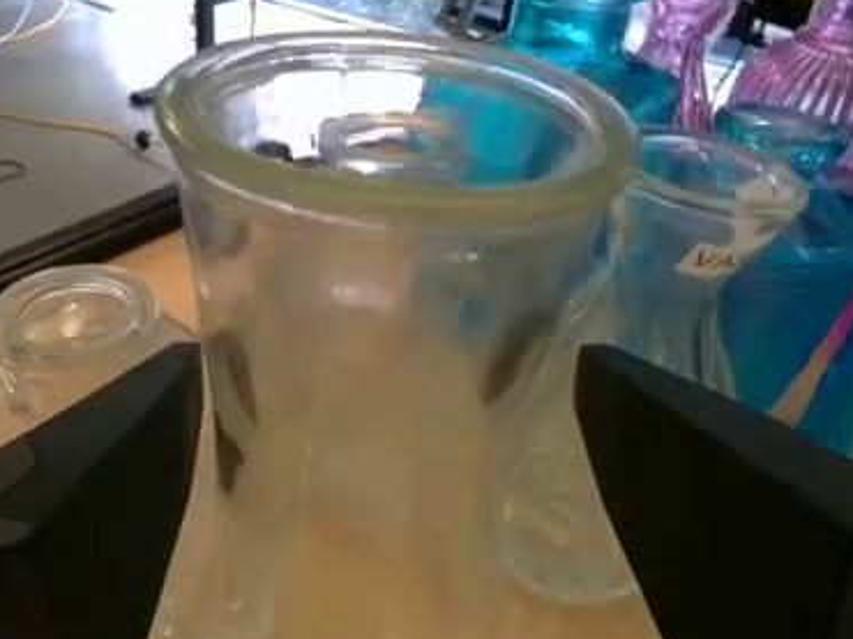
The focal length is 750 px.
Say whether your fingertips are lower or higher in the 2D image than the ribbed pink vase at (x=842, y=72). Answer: In the 2D image, the fingertips appear lower than the ribbed pink vase at (x=842, y=72).
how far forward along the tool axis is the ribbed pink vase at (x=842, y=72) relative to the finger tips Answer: Around 0.161 m forward.
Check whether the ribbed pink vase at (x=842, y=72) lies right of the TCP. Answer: Yes
